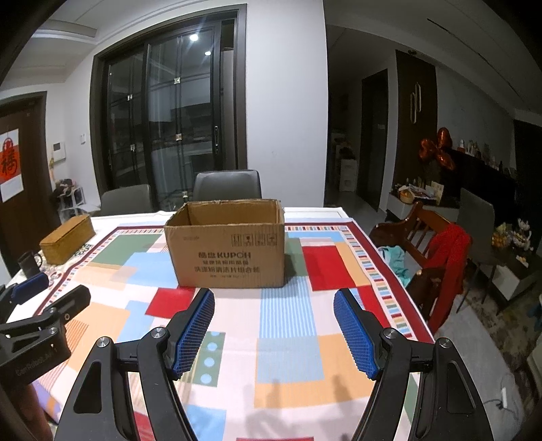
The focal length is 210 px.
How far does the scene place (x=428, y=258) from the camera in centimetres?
62.7

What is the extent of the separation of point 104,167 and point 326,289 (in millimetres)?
2241

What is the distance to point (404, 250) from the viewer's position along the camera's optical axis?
0.81m

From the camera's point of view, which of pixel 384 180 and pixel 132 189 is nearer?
pixel 132 189

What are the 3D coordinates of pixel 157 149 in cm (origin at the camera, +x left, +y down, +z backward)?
(102.1, -73.6, -150.7)

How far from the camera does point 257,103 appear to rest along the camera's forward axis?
50.05 inches

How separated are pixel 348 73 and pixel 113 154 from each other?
12.472 ft

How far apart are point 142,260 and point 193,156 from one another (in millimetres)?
1289

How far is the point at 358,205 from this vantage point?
2979mm

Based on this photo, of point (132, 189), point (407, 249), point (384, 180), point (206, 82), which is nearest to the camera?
point (407, 249)

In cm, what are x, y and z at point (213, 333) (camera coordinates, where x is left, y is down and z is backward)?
(10.7, 17.5, -32.8)

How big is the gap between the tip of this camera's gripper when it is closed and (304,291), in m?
0.31

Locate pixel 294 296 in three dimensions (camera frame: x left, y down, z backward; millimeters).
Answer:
(-41, 127, -413)

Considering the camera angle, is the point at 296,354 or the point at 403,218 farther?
the point at 403,218

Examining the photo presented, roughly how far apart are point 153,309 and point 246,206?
1.041 feet

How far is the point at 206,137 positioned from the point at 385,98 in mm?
2428

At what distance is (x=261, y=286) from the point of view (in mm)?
426

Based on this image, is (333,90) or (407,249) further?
(333,90)

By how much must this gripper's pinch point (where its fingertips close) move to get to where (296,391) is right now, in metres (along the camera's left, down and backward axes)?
(-0.031, 0.187, -0.105)

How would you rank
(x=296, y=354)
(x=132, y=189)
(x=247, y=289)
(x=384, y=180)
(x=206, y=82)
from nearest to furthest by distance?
1. (x=296, y=354)
2. (x=247, y=289)
3. (x=132, y=189)
4. (x=206, y=82)
5. (x=384, y=180)

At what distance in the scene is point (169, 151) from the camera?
152.4 cm

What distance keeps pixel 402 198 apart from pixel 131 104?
115.73 inches

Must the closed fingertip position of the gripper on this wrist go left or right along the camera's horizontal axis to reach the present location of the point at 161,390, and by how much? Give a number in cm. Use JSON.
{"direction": "left", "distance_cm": 3.8}

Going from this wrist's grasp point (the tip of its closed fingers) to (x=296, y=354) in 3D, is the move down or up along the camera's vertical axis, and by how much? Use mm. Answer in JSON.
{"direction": "down", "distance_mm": 156}

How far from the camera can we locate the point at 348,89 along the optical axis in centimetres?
310.5

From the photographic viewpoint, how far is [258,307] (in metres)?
0.39

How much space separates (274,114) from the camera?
131.2 cm
